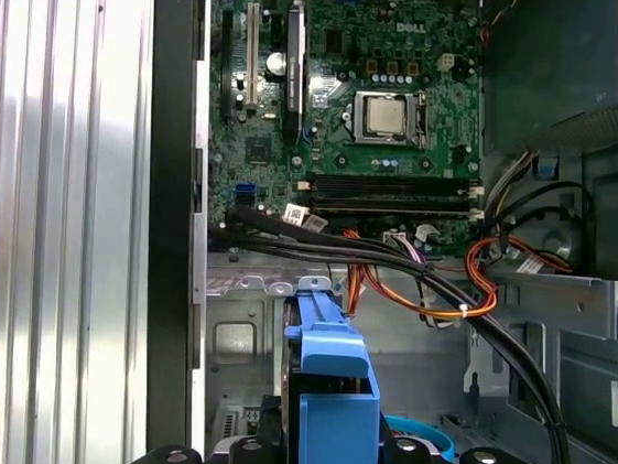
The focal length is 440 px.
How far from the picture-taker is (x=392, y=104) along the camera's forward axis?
0.379m

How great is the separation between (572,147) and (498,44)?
107 millimetres

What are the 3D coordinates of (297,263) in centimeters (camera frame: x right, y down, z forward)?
(-0.8, 2.3, 31.4)

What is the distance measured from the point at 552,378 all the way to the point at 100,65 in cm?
42.7

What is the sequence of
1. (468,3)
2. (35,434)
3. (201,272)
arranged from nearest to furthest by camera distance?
(201,272) < (35,434) < (468,3)

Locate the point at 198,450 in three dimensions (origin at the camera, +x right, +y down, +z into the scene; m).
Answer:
(-0.054, 0.106, 0.207)

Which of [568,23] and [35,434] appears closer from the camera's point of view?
[568,23]

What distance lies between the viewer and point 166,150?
0.204 m

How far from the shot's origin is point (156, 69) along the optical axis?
0.674 feet

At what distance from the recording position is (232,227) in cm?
33.0

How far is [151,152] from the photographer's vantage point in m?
0.203

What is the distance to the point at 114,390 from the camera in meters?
0.358

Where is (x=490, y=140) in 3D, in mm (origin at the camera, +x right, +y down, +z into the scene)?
(161, -81, 393)

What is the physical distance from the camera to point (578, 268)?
401 mm

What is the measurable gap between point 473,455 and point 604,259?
1.170 feet

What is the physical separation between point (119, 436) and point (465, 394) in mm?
307

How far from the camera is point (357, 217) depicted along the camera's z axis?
14.23 inches

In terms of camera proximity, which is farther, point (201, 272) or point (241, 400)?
point (241, 400)

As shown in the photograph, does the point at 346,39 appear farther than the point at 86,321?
Yes

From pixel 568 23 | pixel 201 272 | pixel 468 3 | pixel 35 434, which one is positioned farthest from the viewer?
pixel 468 3

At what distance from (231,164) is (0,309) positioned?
0.748 feet

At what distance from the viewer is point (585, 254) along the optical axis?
1.318 ft

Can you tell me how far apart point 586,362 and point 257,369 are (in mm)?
240
